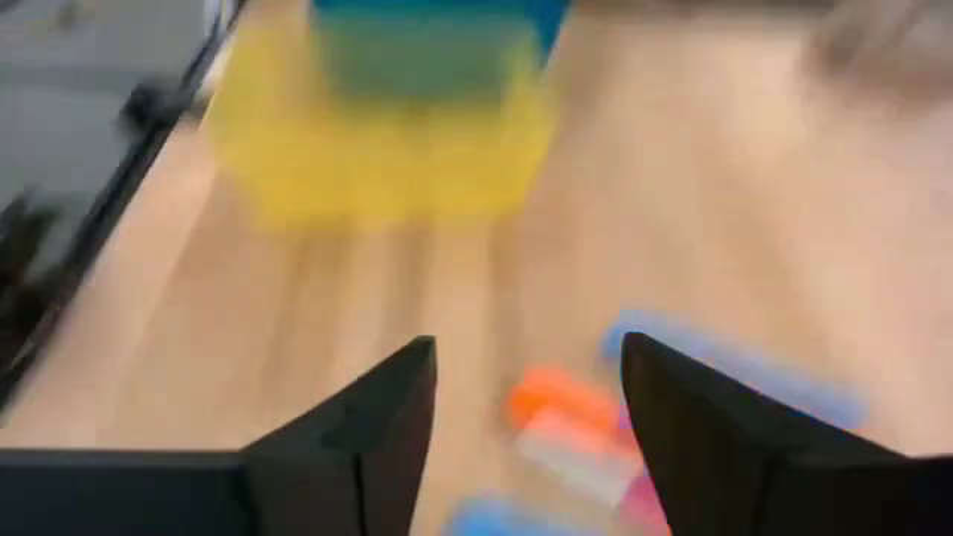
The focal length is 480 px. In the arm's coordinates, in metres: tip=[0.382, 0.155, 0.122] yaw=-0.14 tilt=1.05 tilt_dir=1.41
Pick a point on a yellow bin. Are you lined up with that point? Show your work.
Yellow bin: at (378, 149)
Where the gripper would land if lowered vertically: (494, 497)
Gap right in the picture ≈ -0.061 m
Gap up in the picture ≈ 0.151 m
Picture right, in the arm's axes = (cos(yaw), sin(yaw)) = (cos(-0.14), sin(-0.14)) = (0.990, -0.140)
Picture up, in the arm's axes = (-sin(yaw), cos(yaw)) = (0.140, 0.990)
Move = gap right × picture right + gap up × picture up = -0.061 × (0.990, -0.140) + 0.151 × (0.140, 0.990) = (-0.039, 0.158) m
New position = tip + move = (0.382, 0.155) + (-0.039, 0.158) = (0.343, 0.313) m
Distance to move = √((-0.039)² + 0.158²) = 0.163 m
Lined up (within 0.02 m)? 0.163 ≥ 0.02, so no
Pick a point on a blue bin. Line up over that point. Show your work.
Blue bin: at (432, 36)
Where the gripper would land if lowered vertically: (494, 497)
Gap right in the picture ≈ -0.040 m
Gap up in the picture ≈ 0.271 m
Picture right, in the arm's axes = (cos(yaw), sin(yaw)) = (cos(-0.14), sin(-0.14)) = (0.990, -0.140)
Picture up, in the arm's axes = (-sin(yaw), cos(yaw)) = (0.140, 0.990)
Move = gap right × picture right + gap up × picture up = -0.040 × (0.990, -0.140) + 0.271 × (0.140, 0.990) = (-0.002, 0.274) m
New position = tip + move = (0.382, 0.155) + (-0.002, 0.274) = (0.380, 0.429) m
Distance to move = √((-0.002)² + 0.274²) = 0.274 m
Lined up already (within 0.02 m)? 0.274 ≥ 0.02, so no
